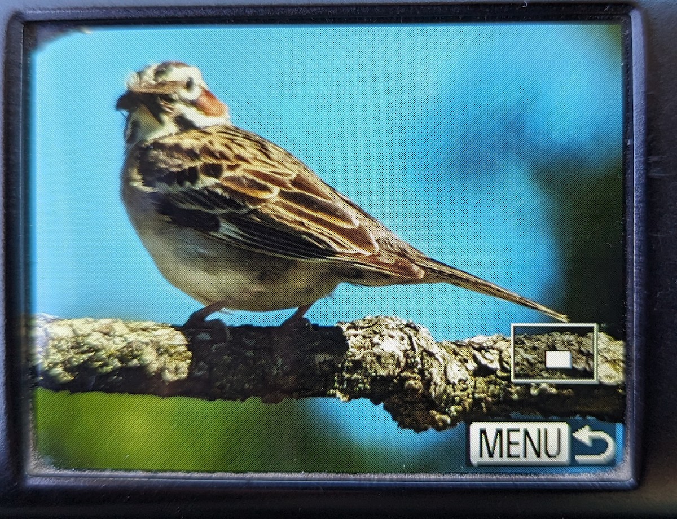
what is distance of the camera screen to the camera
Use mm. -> 76 mm
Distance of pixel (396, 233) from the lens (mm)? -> 74 mm
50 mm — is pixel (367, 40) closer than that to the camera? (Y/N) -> N
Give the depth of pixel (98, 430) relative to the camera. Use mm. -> 77 mm
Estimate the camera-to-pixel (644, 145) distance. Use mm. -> 74 mm
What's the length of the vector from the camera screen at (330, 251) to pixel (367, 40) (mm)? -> 22 mm
